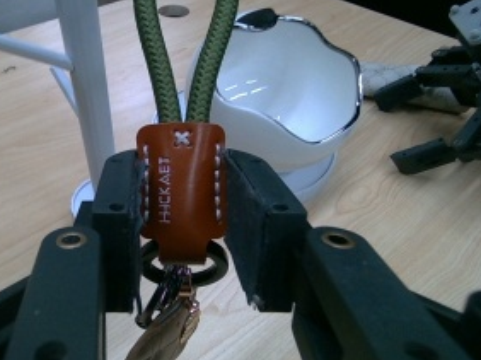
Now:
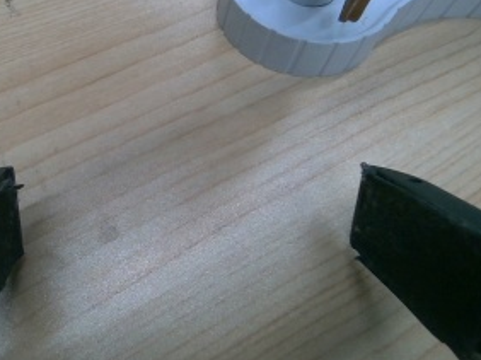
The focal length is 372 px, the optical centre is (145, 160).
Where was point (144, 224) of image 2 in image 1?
hidden
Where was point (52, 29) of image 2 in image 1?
out of view
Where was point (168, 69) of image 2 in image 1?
hidden
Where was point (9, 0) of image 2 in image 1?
out of view
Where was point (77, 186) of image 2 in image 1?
hidden
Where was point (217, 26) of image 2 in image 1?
[72, 223]
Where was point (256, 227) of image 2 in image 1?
hidden
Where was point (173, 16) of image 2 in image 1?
[51, 220]
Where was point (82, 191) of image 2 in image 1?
hidden
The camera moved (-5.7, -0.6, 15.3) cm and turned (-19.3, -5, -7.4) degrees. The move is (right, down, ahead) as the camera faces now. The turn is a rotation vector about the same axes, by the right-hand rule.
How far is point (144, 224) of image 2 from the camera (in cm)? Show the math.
Same point in image 1: hidden, so can't triangulate
Depth ≈ 10.3 cm
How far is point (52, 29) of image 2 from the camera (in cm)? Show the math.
Same point in image 1: out of view, so can't triangulate
Depth ≈ 13.6 cm
